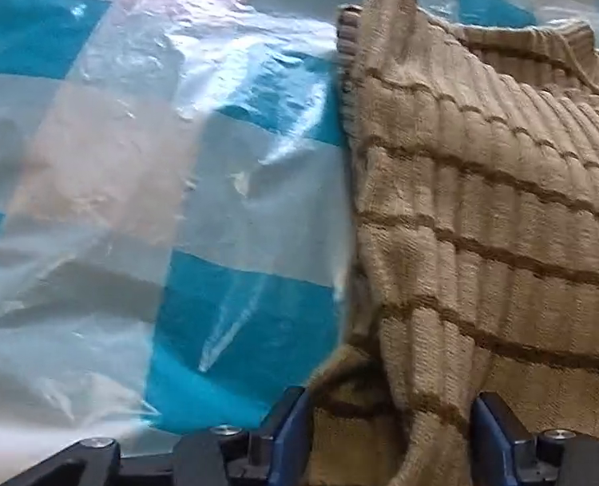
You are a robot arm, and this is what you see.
Could you work out the distance between the blue-and-white checked plastic sheet at (27, 159) and the spot at (204, 41)? No need to be exact. Answer: 89 millimeters
What's the camera depth reading for the spot at (380, 476)? No need to be exact. Answer: 142 millimeters
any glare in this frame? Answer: Yes, there are bright reflections on the shiny plastic sheet.
Which is farther out, the spot at (3, 6) or the spot at (92, 156)? Answer: the spot at (3, 6)
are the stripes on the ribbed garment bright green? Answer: no, they're brown
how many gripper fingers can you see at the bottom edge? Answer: Two gripper fingers are visible.
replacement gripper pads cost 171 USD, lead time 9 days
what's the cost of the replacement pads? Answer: 171 USD
Are the camera and the blue-and-white checked plastic sheet at (27, 159) less than 80 millimeters apart? Yes or no? Answer: no
